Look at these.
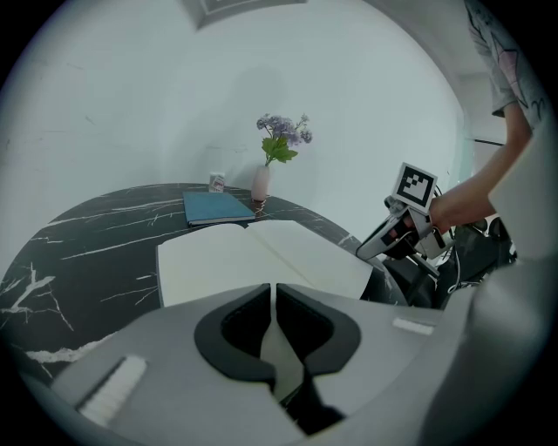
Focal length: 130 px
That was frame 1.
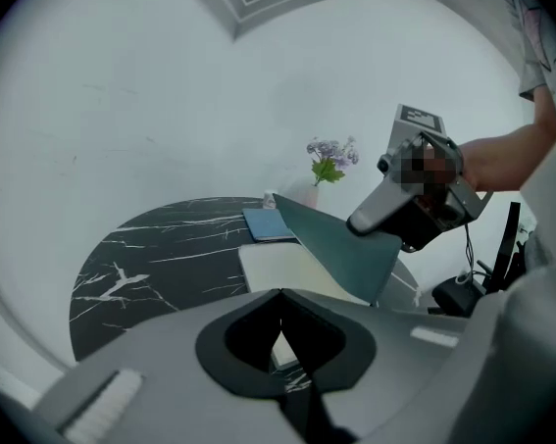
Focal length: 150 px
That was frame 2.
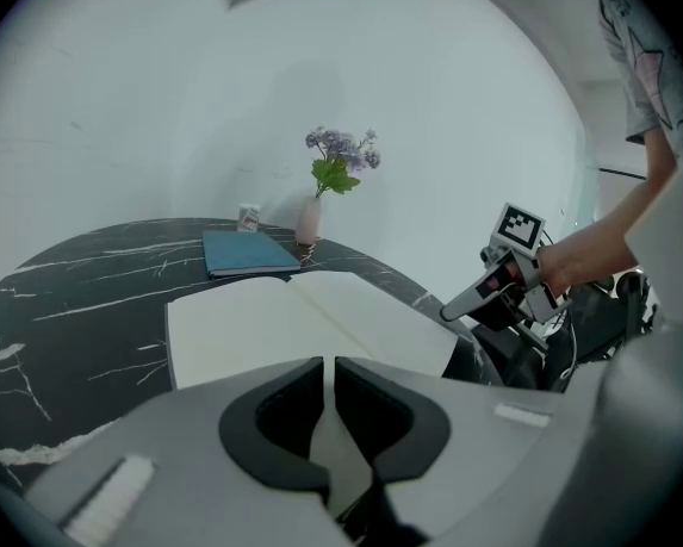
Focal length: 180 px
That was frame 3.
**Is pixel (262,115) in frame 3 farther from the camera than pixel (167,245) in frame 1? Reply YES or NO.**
YES

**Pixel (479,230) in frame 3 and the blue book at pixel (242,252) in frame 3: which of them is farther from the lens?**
pixel (479,230) in frame 3

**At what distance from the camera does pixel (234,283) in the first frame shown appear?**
5.4 inches

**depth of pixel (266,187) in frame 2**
29.7 inches

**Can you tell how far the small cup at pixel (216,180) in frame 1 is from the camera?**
16.5 inches

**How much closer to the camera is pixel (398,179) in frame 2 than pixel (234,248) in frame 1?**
2.9 inches

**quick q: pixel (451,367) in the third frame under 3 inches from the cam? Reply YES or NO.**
NO

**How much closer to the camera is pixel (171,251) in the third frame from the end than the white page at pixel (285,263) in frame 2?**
5.6 inches

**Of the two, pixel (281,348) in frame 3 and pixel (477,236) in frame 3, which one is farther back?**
pixel (477,236) in frame 3

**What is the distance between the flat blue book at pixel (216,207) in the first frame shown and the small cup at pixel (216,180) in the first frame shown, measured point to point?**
6.5 inches

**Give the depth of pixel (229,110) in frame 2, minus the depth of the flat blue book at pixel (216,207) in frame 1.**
13.0 inches

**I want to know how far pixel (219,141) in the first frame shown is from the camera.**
20.8 inches

